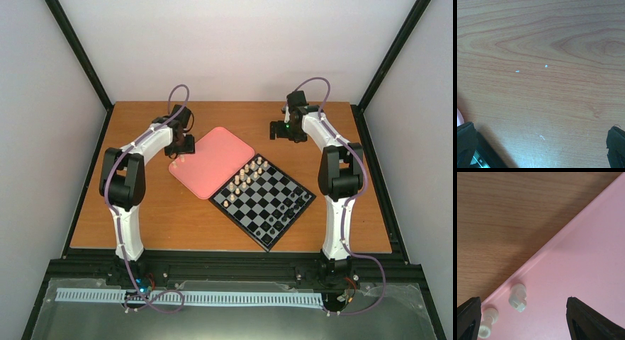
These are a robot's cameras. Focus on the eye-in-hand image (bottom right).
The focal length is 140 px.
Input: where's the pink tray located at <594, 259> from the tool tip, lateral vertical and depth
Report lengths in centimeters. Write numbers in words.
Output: right: eight centimetres, up: one centimetre, forward: six centimetres
